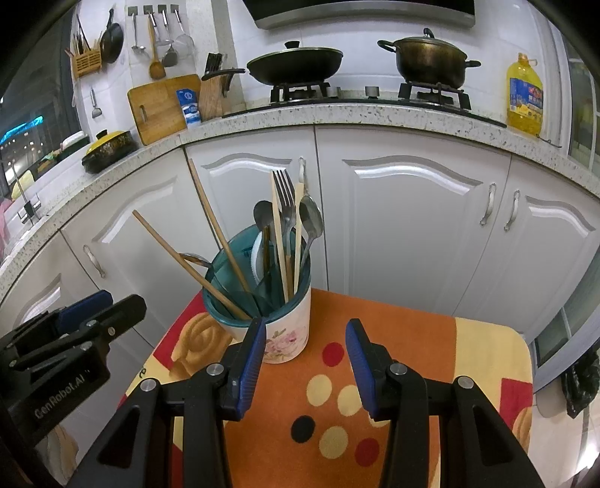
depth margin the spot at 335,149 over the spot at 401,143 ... 7.2 centimetres
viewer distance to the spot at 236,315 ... 25.2 centimetres
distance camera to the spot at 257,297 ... 26.5 centimetres
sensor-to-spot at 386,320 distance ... 31.4 centimetres
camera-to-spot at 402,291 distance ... 66.6 centimetres
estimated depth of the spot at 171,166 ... 59.7 centimetres
